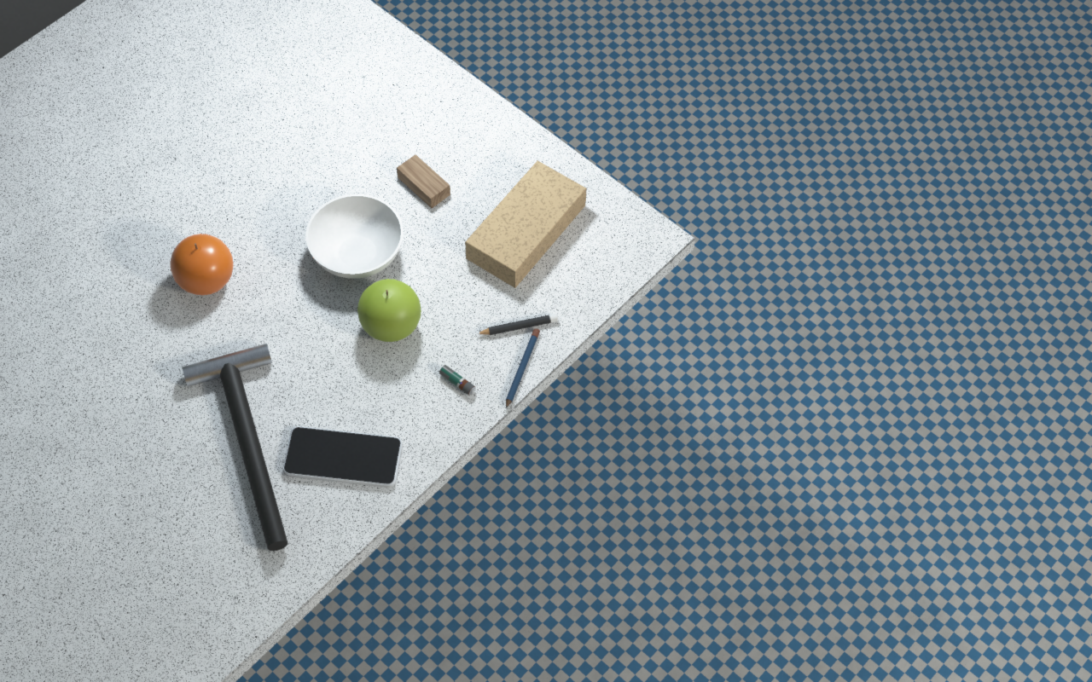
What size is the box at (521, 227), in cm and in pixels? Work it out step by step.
Physical size ≈ 17.4 cm
Endpoints: (485, 270), (565, 177)
Size in pixels = √((565 - 485)² + (270 - 177)²) = 123 px
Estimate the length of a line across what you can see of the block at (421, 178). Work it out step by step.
Physical size ≈ 7.9 cm
Endpoints: (403, 162), (443, 199)
Size in pixels = √((443 - 403)² + (199 - 162)²) = 54 px
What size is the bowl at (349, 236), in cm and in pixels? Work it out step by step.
Physical size ≈ 12.7 cm
Endpoints: (306, 236), (402, 236)
Size in pixels = 402 - 306 = 96 px
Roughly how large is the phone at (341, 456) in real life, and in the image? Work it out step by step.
Physical size ≈ 14.0 cm
Endpoints: (287, 450), (399, 463)
Size in pixels = √((399 - 287)² + (463 - 450)²) = 113 px
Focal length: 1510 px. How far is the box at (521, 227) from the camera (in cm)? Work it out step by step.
Depth = focal length · physical size / size in pixels = 1510 · 17.4 / 123 = 213.6 cm
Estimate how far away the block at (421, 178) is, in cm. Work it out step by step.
Depth = focal length · physical size / size in pixels = 1510 · 7.9 / 54 = 220.9 cm
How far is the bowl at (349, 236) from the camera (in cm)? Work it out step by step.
Depth = focal length · physical size / size in pixels = 1510 · 12.7 / 96 = 199.8 cm
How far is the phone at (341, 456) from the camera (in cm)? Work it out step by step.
Depth = focal length · physical size / size in pixels = 1510 · 14.0 / 113 = 187.1 cm
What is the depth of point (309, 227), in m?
2.000
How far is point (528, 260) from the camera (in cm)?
199.8
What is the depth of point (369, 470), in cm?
186.2
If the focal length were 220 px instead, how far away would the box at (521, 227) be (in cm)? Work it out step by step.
Depth = focal length · physical size / size in pixels = 220 · 17.4 / 123 = 31.1 cm
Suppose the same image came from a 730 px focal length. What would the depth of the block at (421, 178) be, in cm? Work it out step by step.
Depth = focal length · physical size / size in pixels = 730 · 7.9 / 54 = 106.8 cm
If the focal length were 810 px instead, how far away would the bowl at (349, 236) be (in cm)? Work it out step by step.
Depth = focal length · physical size / size in pixels = 810 · 12.7 / 96 = 107.2 cm
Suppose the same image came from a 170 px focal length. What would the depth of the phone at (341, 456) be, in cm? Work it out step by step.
Depth = focal length · physical size / size in pixels = 170 · 14.0 / 113 = 21.1 cm
